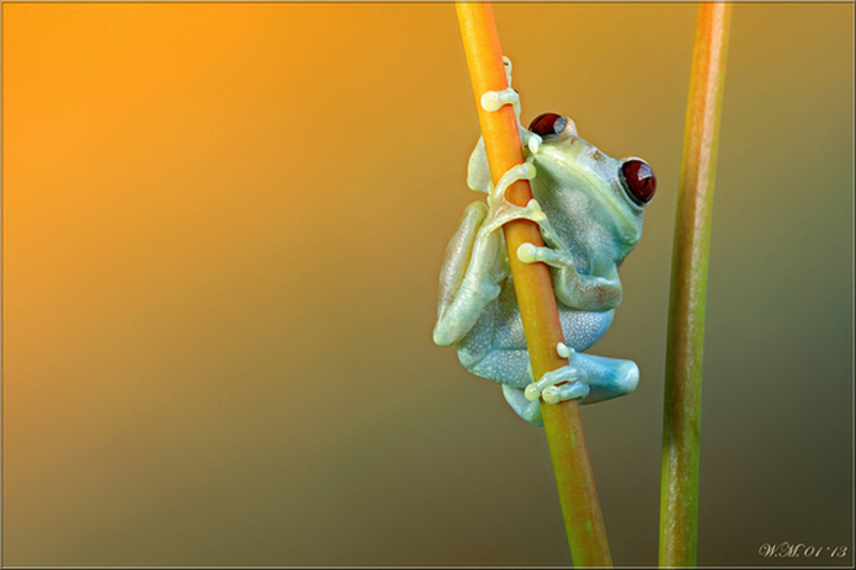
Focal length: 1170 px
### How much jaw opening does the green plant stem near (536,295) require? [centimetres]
0.5

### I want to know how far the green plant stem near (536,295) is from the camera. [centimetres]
19.6

